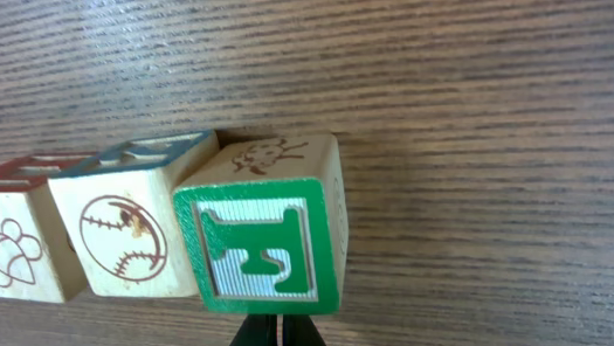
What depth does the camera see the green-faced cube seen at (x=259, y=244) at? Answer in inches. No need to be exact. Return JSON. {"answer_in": 3}
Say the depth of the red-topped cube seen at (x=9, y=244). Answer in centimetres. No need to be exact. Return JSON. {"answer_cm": 8}
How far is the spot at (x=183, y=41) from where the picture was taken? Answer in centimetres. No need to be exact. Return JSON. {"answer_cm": 9}
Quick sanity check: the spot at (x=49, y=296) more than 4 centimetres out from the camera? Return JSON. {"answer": true}
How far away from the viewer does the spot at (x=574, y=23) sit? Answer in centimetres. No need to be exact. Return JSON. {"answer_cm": 8}
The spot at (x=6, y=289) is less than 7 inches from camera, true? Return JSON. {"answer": true}
